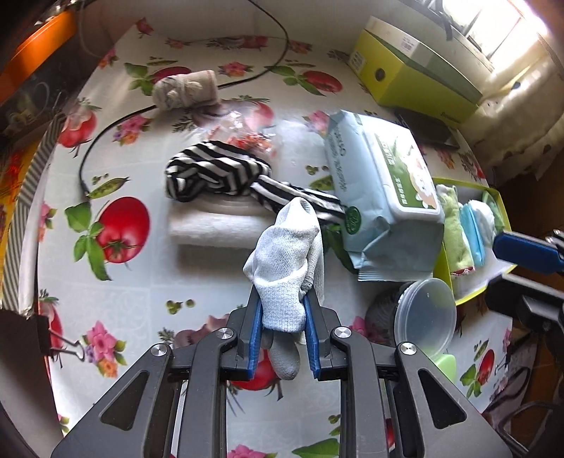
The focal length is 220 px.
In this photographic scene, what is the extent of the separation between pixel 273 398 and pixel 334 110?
1.133 feet

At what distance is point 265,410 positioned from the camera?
14.4cm

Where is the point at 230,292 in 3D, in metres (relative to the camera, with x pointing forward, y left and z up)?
(0.171, 0.041, -0.046)

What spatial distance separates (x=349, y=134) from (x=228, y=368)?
0.650ft

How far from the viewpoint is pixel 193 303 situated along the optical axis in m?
0.16

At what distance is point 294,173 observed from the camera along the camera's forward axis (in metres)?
0.21

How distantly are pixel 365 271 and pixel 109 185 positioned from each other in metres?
0.27

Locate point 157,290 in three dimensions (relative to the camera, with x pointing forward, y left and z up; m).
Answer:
(0.160, 0.106, -0.046)

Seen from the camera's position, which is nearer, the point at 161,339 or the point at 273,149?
the point at 161,339

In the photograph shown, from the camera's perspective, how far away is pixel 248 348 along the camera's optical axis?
7.2 cm

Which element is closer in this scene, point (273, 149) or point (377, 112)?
point (273, 149)

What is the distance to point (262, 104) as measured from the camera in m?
0.24

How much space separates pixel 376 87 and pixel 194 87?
0.943 feet

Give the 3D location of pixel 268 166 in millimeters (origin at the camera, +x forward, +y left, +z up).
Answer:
(188, 11, 63)

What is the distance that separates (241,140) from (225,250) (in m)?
0.10

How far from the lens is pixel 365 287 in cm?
19.1

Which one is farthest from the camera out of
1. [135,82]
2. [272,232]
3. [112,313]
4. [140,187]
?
[135,82]

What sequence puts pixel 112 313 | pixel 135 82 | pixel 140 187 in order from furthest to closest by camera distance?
pixel 135 82
pixel 140 187
pixel 112 313

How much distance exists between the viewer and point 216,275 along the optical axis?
0.566 feet

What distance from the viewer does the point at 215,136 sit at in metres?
0.19

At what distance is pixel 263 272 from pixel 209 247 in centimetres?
8.9

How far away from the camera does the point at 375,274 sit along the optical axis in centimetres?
16.4
